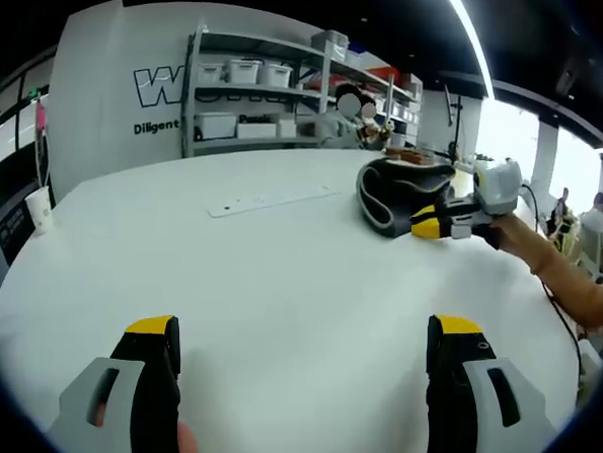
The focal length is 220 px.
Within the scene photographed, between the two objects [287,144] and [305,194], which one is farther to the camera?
[287,144]

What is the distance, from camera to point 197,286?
17.9 centimetres

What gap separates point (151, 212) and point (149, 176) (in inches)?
12.04

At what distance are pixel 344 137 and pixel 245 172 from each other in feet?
3.729

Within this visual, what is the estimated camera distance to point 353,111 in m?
1.516

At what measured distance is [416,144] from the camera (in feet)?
14.186

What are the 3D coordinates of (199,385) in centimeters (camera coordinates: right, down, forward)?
(-6.5, 10.1, 9.8)

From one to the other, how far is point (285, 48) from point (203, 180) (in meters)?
2.273

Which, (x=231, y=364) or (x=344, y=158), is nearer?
(x=231, y=364)

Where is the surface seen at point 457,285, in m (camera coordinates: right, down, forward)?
(0.183, 0.069, 0.198)

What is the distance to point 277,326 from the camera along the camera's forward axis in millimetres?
152

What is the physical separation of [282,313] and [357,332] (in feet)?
0.204

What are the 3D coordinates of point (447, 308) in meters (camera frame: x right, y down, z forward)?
(0.145, 0.082, 0.167)

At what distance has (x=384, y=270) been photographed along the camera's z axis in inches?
8.80

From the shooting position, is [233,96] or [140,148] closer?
[140,148]

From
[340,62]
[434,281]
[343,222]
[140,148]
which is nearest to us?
[434,281]

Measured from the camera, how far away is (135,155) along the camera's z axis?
1724 mm

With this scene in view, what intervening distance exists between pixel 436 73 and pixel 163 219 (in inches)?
242.85

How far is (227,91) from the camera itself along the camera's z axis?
2.059 meters

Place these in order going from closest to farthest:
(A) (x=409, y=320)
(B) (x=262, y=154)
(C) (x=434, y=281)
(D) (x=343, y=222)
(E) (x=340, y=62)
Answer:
(A) (x=409, y=320) → (C) (x=434, y=281) → (D) (x=343, y=222) → (B) (x=262, y=154) → (E) (x=340, y=62)

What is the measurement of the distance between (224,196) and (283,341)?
31.6 cm

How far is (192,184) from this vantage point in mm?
444

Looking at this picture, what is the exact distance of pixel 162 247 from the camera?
0.224 m
